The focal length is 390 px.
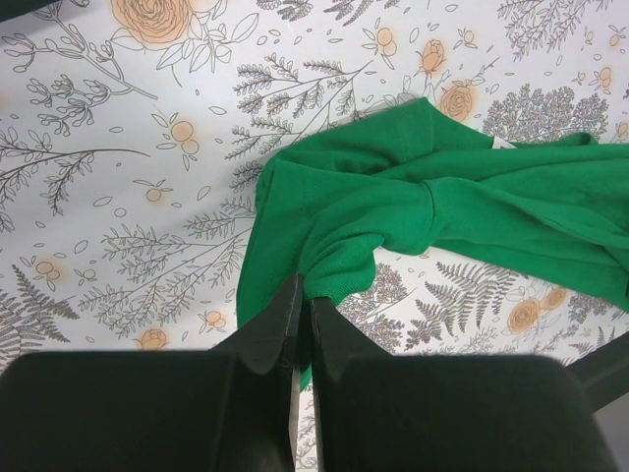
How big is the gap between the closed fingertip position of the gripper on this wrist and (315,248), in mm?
34

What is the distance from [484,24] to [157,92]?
21.9 centimetres

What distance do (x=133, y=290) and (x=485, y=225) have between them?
0.869 feet

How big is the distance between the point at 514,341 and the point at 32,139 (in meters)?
0.446

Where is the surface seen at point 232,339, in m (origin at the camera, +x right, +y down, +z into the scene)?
(-0.016, 0.022, 0.085)

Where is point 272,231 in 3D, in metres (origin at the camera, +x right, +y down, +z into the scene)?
(-0.018, -0.004, 0.201)

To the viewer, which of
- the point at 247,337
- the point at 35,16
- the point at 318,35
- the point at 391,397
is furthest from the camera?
the point at 318,35

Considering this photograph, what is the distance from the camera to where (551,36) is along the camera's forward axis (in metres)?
0.279

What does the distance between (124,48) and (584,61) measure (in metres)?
0.329

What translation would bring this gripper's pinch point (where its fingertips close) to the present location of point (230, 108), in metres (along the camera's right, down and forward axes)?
(-0.044, -0.096, 0.080)

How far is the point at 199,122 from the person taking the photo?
227mm

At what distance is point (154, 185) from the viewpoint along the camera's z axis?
23.2cm

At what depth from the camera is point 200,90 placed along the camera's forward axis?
0.221 m

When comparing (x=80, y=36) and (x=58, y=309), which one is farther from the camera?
(x=58, y=309)

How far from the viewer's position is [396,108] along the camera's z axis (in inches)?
9.94

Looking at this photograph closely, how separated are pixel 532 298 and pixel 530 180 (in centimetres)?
14.7

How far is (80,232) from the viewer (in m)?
0.229

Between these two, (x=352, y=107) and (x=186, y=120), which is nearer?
(x=186, y=120)

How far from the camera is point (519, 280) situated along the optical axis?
0.368 meters

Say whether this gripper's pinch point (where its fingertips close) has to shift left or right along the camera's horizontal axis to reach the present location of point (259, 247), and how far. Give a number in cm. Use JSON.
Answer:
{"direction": "left", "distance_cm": 2.3}

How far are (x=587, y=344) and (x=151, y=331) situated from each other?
0.479 metres

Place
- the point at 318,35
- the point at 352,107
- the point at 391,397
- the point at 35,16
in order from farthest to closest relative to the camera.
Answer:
1. the point at 352,107
2. the point at 318,35
3. the point at 35,16
4. the point at 391,397

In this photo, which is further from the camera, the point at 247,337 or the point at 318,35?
the point at 318,35

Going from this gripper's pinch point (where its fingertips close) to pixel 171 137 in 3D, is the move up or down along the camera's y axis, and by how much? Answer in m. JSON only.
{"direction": "up", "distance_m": 0.078}

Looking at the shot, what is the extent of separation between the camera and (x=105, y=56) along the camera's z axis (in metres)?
0.200

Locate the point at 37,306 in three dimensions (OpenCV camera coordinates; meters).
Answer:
(-0.167, 0.042, 0.237)

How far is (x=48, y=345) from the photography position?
0.249 m
